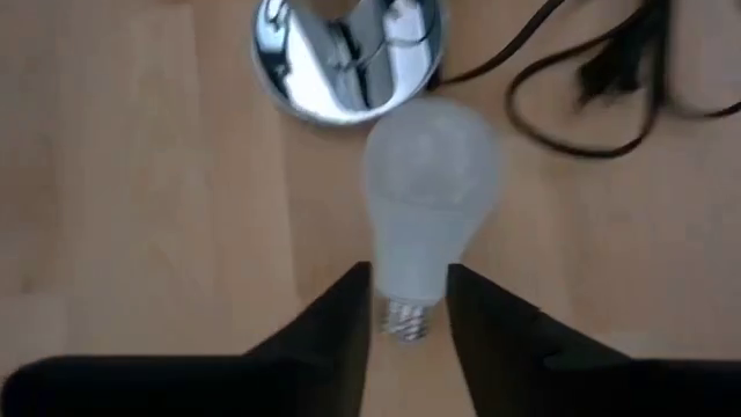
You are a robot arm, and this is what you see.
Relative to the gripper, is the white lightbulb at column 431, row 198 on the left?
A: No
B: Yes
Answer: A
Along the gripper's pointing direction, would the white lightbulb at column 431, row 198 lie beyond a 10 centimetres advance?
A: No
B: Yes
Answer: A
